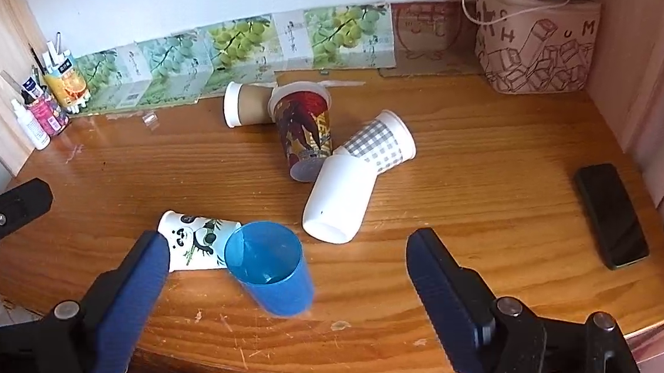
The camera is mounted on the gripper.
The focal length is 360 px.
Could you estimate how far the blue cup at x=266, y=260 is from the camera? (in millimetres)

336 mm

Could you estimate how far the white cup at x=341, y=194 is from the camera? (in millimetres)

381 mm

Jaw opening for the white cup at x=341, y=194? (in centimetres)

6.2 cm

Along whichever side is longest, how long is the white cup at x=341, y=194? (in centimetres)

10.0 cm

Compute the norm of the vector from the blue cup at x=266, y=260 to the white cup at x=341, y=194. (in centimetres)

10.7 cm

